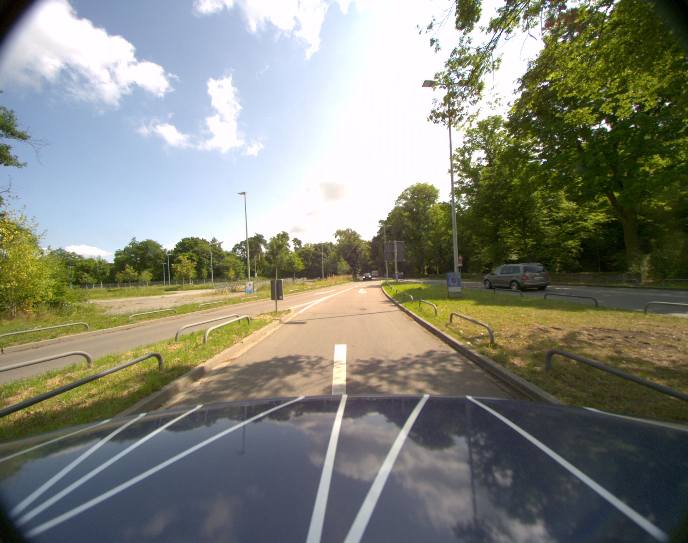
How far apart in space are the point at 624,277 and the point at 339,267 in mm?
39744

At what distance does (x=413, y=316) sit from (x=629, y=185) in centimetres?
1830

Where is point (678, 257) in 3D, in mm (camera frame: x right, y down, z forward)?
(21300, -1044, 15454)

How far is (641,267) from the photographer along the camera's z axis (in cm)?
1679

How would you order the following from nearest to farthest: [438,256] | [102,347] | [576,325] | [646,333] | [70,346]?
[646,333] → [576,325] → [102,347] → [70,346] → [438,256]

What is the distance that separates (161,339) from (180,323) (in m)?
3.27

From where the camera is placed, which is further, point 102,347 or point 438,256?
point 438,256

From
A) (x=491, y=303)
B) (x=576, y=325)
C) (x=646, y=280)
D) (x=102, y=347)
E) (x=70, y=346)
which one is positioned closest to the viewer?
(x=576, y=325)

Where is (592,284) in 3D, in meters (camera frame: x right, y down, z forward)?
(17.52, 0.76, 17.15)

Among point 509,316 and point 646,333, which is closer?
point 646,333

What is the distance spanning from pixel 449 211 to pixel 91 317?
112ft

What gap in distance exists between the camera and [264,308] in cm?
1298

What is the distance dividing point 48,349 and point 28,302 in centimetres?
689

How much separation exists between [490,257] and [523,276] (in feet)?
70.4

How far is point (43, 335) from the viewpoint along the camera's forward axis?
7.79m

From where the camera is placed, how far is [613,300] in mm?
10240

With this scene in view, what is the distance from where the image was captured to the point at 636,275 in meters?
15.7

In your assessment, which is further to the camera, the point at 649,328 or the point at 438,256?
the point at 438,256

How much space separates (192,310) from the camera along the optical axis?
12.3 metres

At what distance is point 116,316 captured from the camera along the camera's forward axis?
1203 centimetres

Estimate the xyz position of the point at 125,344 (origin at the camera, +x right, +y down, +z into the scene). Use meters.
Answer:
(-6.03, 1.93, 6.63)

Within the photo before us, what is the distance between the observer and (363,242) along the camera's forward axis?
62492 millimetres

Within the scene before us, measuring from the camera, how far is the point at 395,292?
56.1 ft
